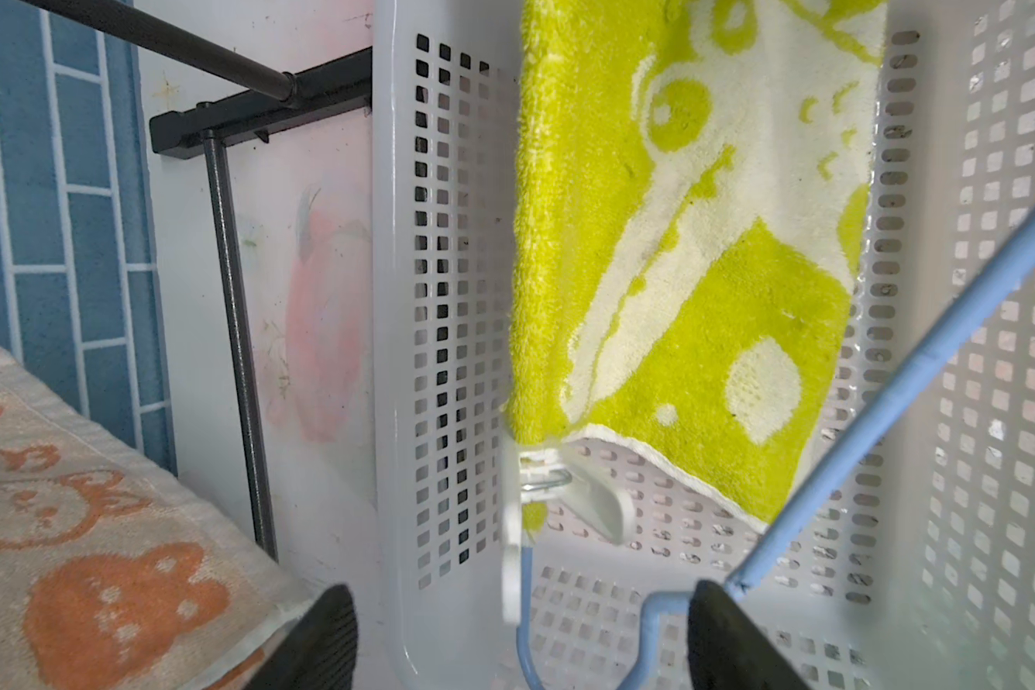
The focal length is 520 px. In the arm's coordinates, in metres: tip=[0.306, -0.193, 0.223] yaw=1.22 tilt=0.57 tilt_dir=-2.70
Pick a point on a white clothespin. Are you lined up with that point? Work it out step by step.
White clothespin: pixel (596, 498)
Going straight down, the gripper lands at: (665, 385)
Gap right in the image ≈ -0.042 m
Gap up in the image ≈ -0.073 m
Image right, in the arm's axes = (cos(yaw), sin(yaw)) = (cos(1.22), sin(1.22)) = (0.344, 0.939)
Image up, in the arm's axes = (-sin(yaw), cos(yaw)) = (-0.939, 0.344)
Move = gap right × image right + gap up × image up = -0.042 × (0.344, 0.939) + (-0.073) × (-0.939, 0.344) = (0.054, -0.065) m
New position = tip + move = (0.306, -0.193) + (0.054, -0.065) = (0.360, -0.258) m
Distance to move = √(0.054² + (-0.065)²) = 0.085 m
Lined up (within 0.02 m)? 0.085 ≥ 0.02, so no
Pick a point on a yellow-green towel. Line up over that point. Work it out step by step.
Yellow-green towel: pixel (687, 159)
Going straight down, the gripper lands at: (665, 385)
Gap right in the image ≈ 0.010 m
Gap up in the image ≈ 0.092 m
Image right, in the arm's axes = (cos(yaw), sin(yaw)) = (cos(1.22), sin(1.22)) = (0.344, 0.939)
Image up, in the arm's axes = (-sin(yaw), cos(yaw)) = (-0.939, 0.344)
Move = gap right × image right + gap up × image up = 0.010 × (0.344, 0.939) + 0.092 × (-0.939, 0.344) = (-0.083, 0.041) m
New position = tip + move = (0.306, -0.193) + (-0.083, 0.041) = (0.223, -0.152) m
Distance to move = √((-0.083)² + 0.041²) = 0.093 m
Lined up before moving (within 0.02 m)? 0.093 ≥ 0.02, so no
